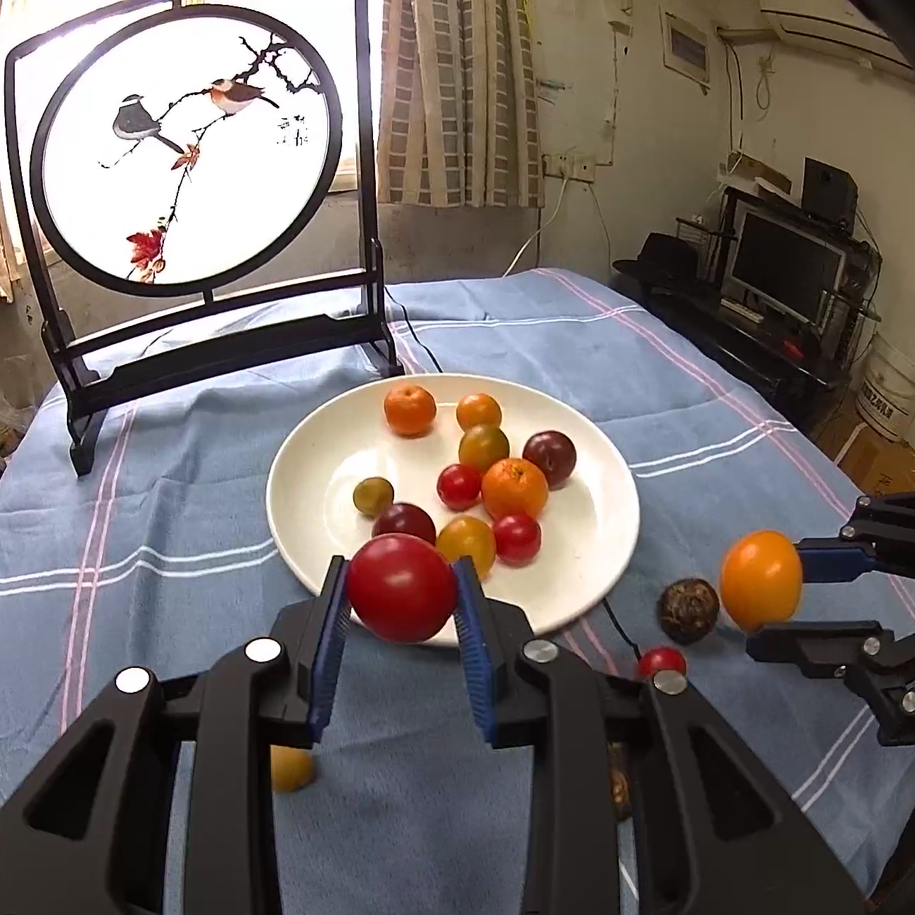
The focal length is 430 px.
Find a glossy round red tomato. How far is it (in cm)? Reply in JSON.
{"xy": [402, 588], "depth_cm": 10.3}
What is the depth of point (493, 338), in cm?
52.1
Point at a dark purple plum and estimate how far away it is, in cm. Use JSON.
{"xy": [549, 458], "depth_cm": 29.4}
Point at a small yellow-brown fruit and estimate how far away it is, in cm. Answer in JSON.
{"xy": [288, 768], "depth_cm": 15.7}
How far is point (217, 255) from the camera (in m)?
0.35
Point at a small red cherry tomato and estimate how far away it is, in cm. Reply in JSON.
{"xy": [516, 538], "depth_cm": 24.8}
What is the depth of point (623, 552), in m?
0.23
